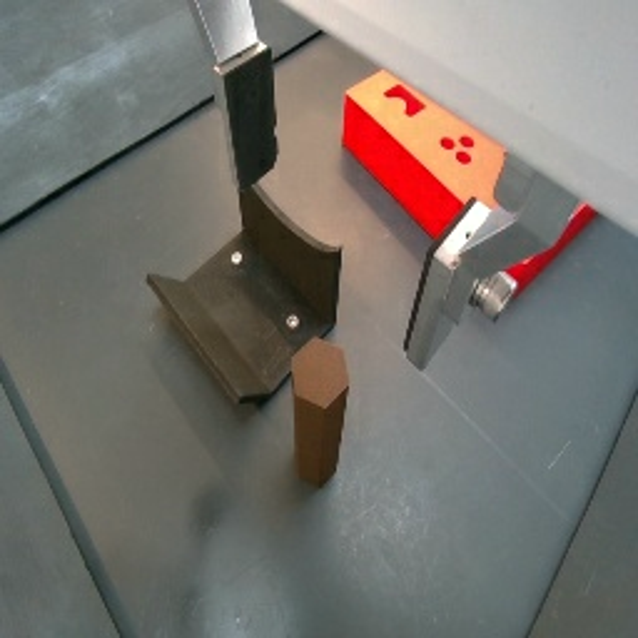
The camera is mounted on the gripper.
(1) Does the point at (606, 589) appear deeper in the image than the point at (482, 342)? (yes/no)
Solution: No
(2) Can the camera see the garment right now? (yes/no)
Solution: No
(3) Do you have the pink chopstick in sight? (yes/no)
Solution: No
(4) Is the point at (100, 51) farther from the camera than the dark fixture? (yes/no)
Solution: Yes
